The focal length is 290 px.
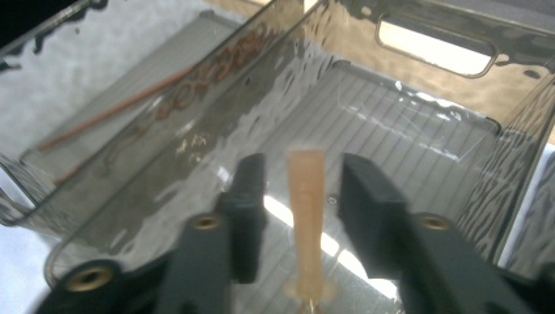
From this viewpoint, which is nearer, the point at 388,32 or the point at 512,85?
the point at 512,85

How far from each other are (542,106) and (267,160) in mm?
173

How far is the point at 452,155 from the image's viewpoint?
0.701ft

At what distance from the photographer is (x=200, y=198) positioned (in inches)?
8.03

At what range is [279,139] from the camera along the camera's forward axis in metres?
0.237

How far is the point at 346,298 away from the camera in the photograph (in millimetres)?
173

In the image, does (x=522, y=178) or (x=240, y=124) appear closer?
(x=522, y=178)

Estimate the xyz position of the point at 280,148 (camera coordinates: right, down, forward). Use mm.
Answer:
(3, -7, 232)

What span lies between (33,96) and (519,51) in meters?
0.372

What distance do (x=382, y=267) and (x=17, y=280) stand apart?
0.838 feet

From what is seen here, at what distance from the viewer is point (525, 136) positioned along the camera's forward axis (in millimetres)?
153

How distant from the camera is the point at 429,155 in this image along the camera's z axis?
0.707 ft

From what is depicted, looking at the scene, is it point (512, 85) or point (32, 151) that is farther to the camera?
point (32, 151)

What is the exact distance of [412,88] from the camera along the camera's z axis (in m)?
0.246

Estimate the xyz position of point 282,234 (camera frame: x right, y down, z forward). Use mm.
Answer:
(3, 54, 196)

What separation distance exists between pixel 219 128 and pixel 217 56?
0.050m

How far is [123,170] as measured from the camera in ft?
0.553

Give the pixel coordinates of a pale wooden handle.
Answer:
[305, 216]
